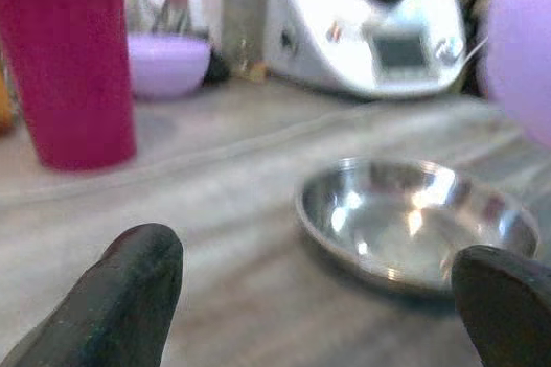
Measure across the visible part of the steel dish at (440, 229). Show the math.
Actual size ≈ 15.0 cm
Edges: (299, 221), (538, 235)
Apparent size = √((538 − 299)² + (235 − 221)²) = 239 px
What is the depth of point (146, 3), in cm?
59.7
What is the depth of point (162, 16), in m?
0.610
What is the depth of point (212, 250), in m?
0.273
